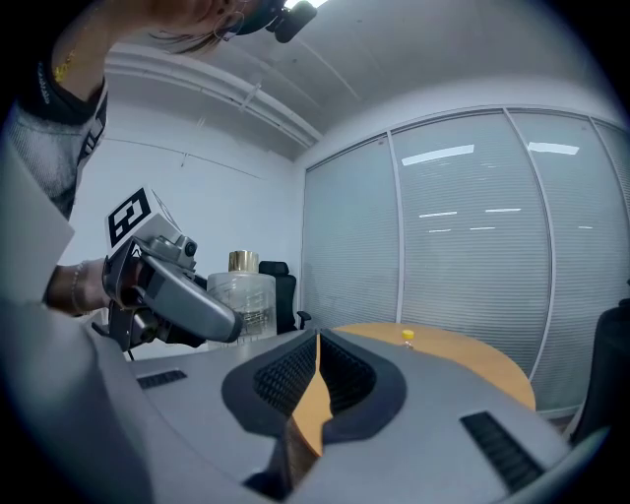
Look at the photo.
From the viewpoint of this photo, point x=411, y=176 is 1.0 meters away.
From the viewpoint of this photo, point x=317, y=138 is 1.7 meters away.
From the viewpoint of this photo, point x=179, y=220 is 1.1 meters away.
